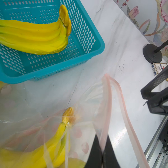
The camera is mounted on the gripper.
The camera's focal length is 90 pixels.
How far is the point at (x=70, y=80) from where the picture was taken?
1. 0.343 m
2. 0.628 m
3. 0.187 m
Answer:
1
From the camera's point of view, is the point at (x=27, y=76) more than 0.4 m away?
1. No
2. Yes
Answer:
1
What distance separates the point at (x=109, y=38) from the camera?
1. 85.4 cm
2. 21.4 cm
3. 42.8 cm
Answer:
3
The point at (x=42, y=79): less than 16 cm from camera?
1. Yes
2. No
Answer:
2
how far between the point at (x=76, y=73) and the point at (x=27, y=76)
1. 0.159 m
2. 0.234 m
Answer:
1
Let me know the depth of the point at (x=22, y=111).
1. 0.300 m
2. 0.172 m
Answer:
1
